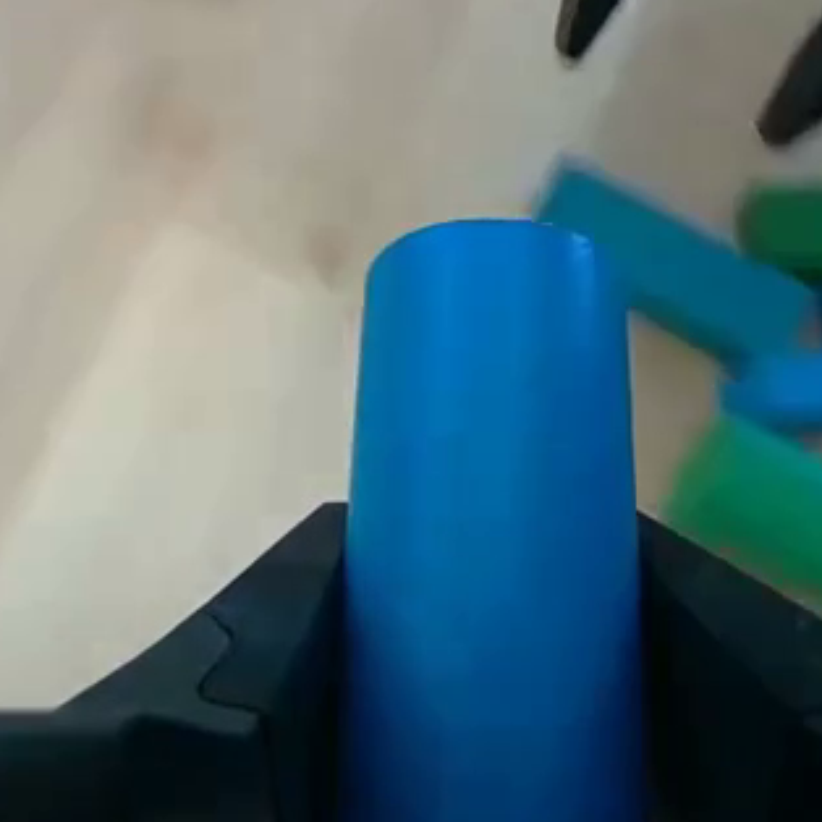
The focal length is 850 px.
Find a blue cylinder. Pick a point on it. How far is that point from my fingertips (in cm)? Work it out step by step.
Where the fingertips would meet: at (470, 557), depth ≈ 11.0 cm
Blue cylinder: at (493, 776), depth ≈ 7.4 cm
Forward = object depth - fingertip depth = 7.4 - 11.0 = -3.6 cm
Right of the fingertips ≈ -0.1 cm
Down from the fingertips ≈ 1.3 cm
Distance = √(forward² + right² + down²) = √((-3.6)² + (-0.1)² + 1.3²) = 3.8 cm
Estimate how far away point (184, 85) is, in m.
0.234
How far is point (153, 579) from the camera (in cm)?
20.0
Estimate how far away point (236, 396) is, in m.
0.213
